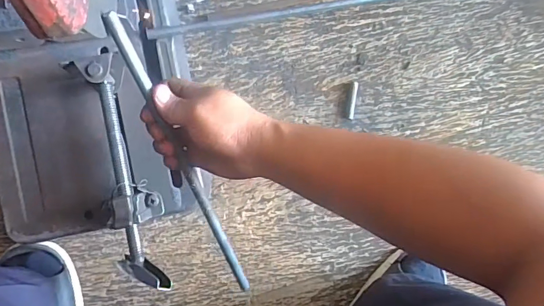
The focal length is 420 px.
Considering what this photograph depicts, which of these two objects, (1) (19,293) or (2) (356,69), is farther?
(2) (356,69)

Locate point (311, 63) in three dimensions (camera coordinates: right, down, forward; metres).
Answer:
(0.061, -0.137, 0.637)

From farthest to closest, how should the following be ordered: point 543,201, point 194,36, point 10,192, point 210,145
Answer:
point 194,36
point 10,192
point 210,145
point 543,201

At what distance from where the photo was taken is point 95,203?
53.4cm

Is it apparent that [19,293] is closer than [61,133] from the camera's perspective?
Yes

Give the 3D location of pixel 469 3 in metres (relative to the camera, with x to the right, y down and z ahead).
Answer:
(0.312, -0.237, 0.662)

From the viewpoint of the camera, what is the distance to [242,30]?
629mm

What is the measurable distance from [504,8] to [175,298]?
0.676 meters

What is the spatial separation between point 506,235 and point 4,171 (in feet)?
1.798

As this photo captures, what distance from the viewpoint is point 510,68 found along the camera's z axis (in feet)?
2.171

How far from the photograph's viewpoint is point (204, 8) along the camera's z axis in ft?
2.042

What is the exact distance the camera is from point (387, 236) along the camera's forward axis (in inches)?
12.81

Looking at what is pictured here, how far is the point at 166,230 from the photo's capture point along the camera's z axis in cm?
60.9

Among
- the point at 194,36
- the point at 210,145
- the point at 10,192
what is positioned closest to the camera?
the point at 210,145

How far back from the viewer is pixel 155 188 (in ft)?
1.791

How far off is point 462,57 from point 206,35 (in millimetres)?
396

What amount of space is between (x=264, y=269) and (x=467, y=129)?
0.384m

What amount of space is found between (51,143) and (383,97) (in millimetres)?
472

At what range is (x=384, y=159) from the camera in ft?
0.987

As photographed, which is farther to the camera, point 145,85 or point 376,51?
point 376,51

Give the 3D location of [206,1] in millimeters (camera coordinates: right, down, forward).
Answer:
(-98, -225, 623)

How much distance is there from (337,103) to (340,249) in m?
0.223

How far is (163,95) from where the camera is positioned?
1.229ft
